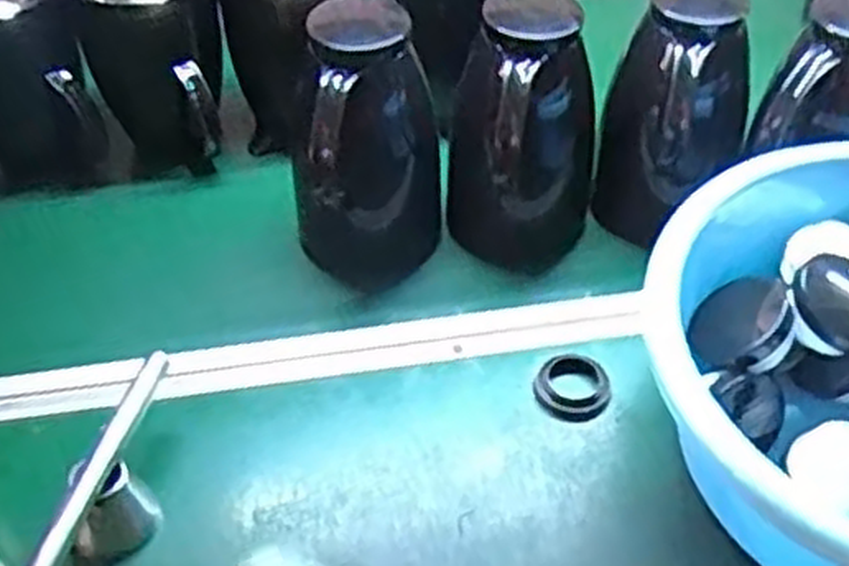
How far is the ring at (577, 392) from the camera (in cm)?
74.8
